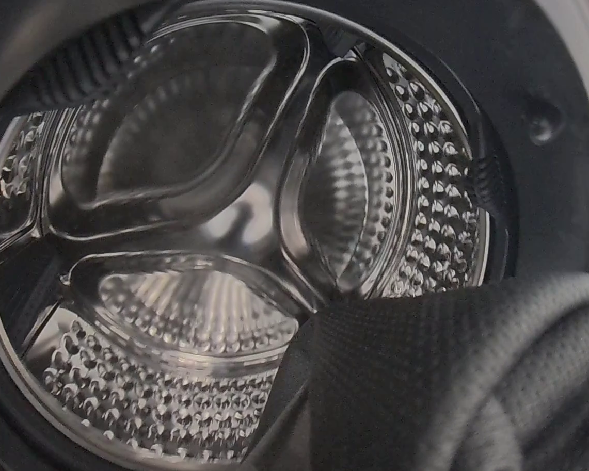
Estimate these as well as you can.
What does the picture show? It shows a close view into a shiny, perforated metal drum, like a washing machine's, with a dark textured object at the lower right.
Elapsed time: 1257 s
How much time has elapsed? 1257 seconds have elapsed.
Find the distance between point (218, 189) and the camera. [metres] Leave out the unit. 0.300
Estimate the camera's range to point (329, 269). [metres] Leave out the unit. 0.408
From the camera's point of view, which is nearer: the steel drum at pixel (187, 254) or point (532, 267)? point (532, 267)
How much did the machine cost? Can't tell from the photo.
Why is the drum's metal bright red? The drum's metal isn't red; it's silvery grey.
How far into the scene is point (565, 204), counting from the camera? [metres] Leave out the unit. 0.079
